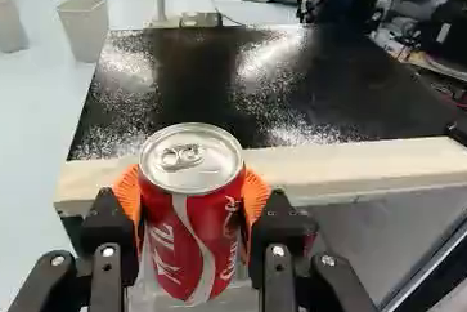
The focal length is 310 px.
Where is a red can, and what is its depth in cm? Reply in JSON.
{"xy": [191, 163], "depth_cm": 17.1}
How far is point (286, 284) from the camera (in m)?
0.112
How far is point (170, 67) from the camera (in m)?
0.476
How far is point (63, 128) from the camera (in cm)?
162.0
